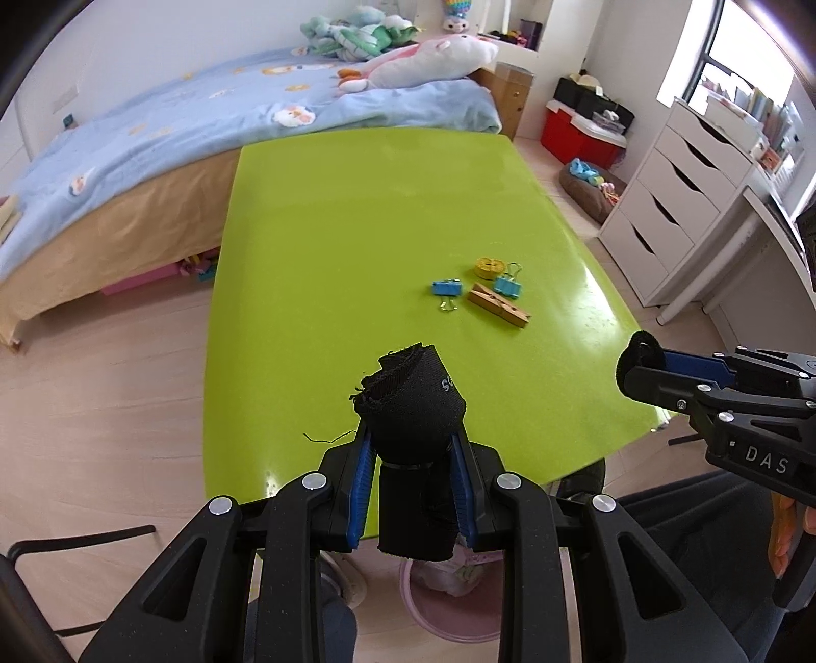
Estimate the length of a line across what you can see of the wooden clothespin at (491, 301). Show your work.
Physical size ≈ 5.9 cm
Endpoints: (471, 290), (527, 323)
Size in the image = sqrt((527 - 471)^2 + (323 - 290)^2) = 65 px
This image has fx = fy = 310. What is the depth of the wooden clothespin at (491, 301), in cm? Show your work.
Distance = focal length * physical size / size in the image = 310 * 5.9 / 65 = 28.1 cm
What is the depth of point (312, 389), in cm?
22.4
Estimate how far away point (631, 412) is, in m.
0.246
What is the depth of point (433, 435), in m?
0.099
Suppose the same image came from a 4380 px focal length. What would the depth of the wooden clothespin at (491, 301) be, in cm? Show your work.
Distance = focal length * physical size / size in the image = 4380 * 5.9 / 65 = 397.6 cm
